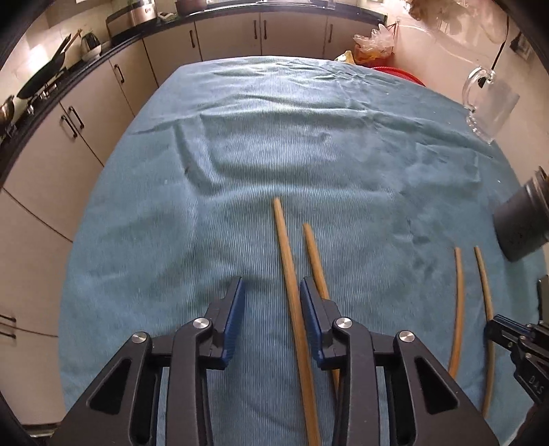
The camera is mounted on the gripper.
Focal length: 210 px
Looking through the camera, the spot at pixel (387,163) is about 0.176 m away.
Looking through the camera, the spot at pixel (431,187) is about 0.165 m away.
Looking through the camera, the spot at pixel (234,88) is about 0.233 m away.
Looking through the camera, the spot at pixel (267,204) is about 0.152 m away.
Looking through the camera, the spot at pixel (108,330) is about 0.106 m away.
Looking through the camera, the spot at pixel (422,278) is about 0.128 m away.
